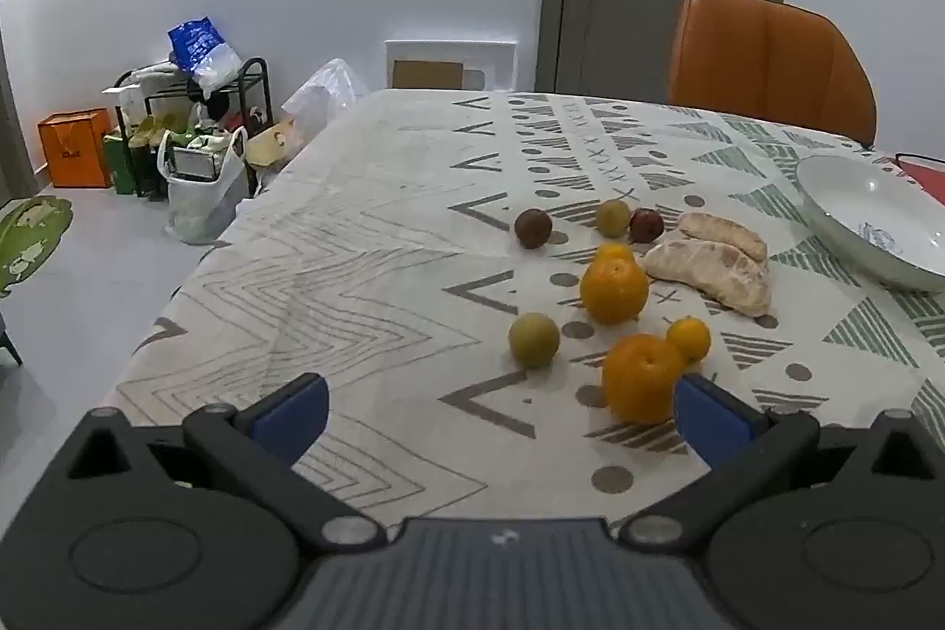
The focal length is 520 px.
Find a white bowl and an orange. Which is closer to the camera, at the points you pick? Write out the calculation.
White bowl: pixel (884, 223), depth ≈ 41.4 cm
Orange: pixel (642, 366), depth ≈ 22.3 cm
Comparison: 22.3 < 41.4
Closer: orange
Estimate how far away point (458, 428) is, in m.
0.227
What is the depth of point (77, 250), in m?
1.491
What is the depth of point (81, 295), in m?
1.312
